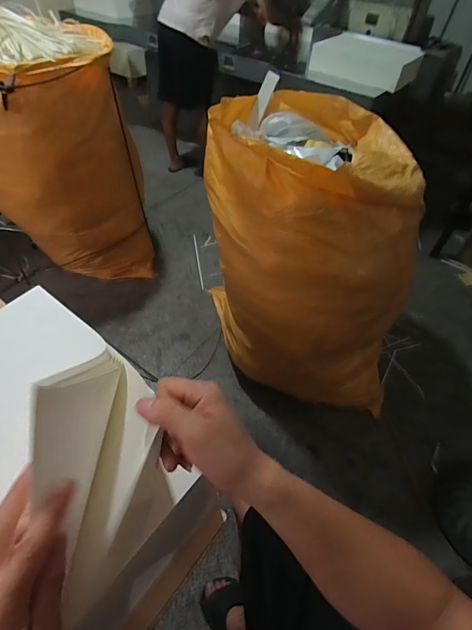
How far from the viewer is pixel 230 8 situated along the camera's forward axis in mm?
2042

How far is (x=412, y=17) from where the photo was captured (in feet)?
6.247

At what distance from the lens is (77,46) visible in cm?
136.1

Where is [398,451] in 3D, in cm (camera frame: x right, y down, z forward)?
(69.5, 58.4, 144.8)

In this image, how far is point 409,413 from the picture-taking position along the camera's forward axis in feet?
4.994

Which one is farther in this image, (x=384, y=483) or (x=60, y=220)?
(x=60, y=220)

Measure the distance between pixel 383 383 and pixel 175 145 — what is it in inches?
88.45

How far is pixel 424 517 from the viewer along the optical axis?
1.247 metres

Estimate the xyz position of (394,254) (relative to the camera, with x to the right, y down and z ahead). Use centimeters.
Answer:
(50.1, -19.2, 107.0)

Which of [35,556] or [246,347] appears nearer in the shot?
[35,556]

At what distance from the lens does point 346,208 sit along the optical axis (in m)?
0.925

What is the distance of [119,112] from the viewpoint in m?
1.481

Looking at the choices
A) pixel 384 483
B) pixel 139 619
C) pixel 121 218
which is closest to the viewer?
pixel 139 619

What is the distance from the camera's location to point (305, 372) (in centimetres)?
140.6

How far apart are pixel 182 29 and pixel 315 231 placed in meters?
1.834

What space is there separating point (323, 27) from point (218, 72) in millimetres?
677

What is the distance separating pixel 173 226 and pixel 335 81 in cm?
122.2

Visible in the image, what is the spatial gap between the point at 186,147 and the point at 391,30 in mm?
1476

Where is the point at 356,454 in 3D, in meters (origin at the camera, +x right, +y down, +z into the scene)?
(0.527, 0.607, 1.478)

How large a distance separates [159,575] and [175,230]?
2.021m

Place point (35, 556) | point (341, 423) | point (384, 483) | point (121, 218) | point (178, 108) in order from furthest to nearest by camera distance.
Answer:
point (178, 108) → point (121, 218) → point (341, 423) → point (384, 483) → point (35, 556)

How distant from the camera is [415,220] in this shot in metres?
1.059
